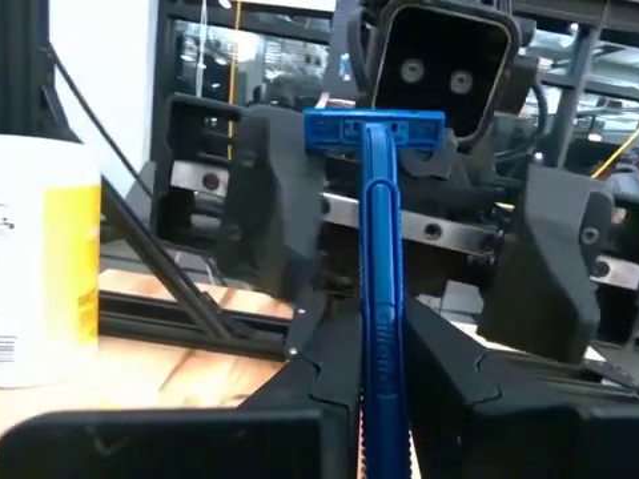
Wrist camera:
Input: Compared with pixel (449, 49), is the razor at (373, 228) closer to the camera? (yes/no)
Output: Yes.
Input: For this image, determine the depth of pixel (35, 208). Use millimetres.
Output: 363 millimetres.
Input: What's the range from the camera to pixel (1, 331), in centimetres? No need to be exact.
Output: 38 centimetres.
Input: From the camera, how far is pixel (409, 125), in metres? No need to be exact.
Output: 0.13 metres.
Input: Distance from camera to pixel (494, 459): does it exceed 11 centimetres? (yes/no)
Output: No.
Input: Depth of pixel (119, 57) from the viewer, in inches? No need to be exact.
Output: 110 inches.
